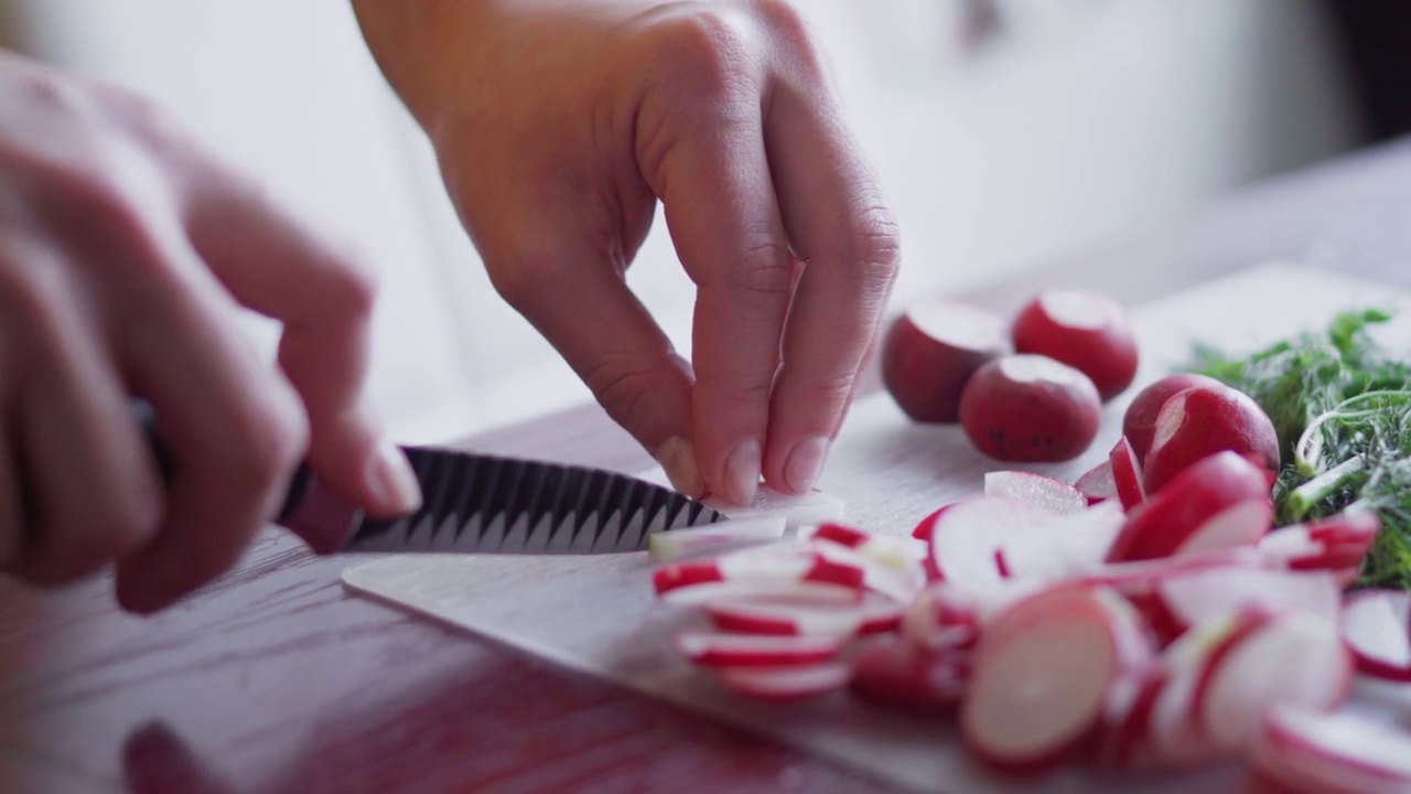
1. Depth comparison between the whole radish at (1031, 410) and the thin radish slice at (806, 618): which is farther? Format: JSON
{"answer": "whole radish"}
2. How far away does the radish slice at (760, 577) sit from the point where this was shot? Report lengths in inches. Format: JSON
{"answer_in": 17.3}
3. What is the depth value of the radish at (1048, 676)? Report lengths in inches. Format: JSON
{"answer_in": 15.0}
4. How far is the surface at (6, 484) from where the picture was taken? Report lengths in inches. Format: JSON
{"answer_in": 14.8}
